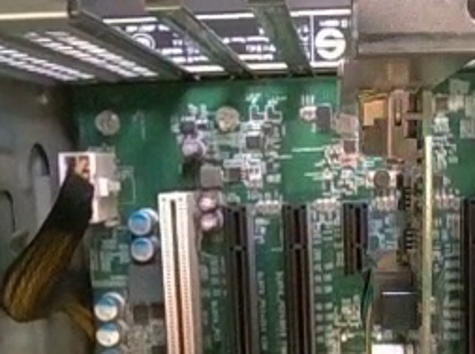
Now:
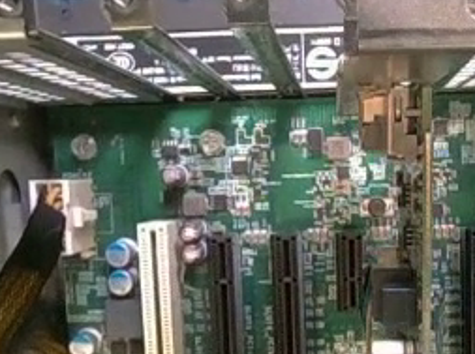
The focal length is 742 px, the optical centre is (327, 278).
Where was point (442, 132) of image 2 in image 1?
[442, 108]
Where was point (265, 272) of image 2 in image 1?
[277, 240]
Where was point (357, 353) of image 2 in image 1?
[363, 317]
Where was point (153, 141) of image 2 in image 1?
[171, 117]
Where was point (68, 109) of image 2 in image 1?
[92, 87]
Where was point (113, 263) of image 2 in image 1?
[135, 231]
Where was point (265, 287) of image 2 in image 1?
[277, 254]
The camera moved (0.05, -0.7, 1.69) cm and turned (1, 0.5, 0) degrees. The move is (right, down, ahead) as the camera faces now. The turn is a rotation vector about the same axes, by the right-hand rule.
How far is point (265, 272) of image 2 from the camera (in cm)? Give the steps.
Same point in image 1: (277, 240)
Lens distortion: small
With the camera's turn undone = (277, 240) rotated by (-1, -0.5, 0) degrees = (271, 253)
Disparity in y = 253 - 272 = -19 px
Pixels from centre = 253 - 278 = -25 px
Depth = (focal length * move down - pixels from centre * move ahead) / disparity = (742 * (-0.7) - (-25) * 1.69) / (-19) = (-519.4 - (-42.25)) / (-19) = -477.15 / (-19) = 25.1 cm
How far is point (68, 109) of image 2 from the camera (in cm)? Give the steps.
Same point in image 1: (92, 87)
Lens distortion: small
With the camera's turn undone = (92, 87) rotated by (-1, -0.5, 0) degrees = (86, 100)
Disparity in x = 86 - 68 = 18 px
Pixels from centre = 86 - 327 = -241 px
Depth = (focal length * move right - pixels from centre * move ahead) / disparity = (742 * 0.05 - (-241) * 1.69) / 18 = (37.1 - (-407.29)) / 18 = 444.39 / 18 = 24.7 cm
